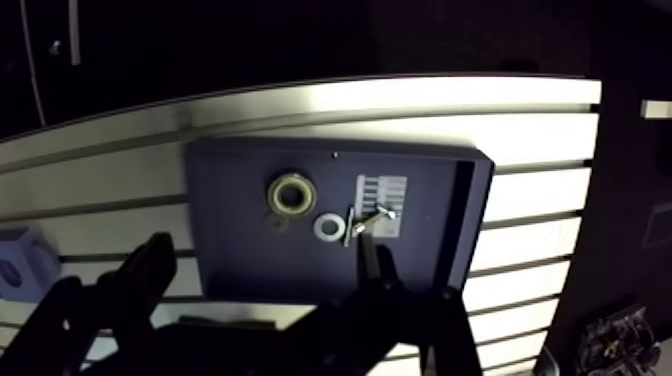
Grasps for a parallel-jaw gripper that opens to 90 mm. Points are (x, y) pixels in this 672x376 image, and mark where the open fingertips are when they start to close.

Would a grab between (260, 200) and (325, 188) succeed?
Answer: Yes

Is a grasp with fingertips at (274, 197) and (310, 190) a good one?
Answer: No

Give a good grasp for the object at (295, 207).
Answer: [[254, 187], [329, 197]]

